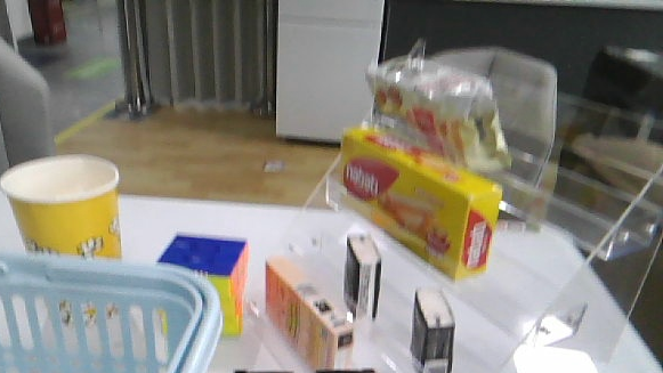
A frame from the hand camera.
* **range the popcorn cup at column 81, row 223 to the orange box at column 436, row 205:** 14 in.
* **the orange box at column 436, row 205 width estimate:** 3 in.
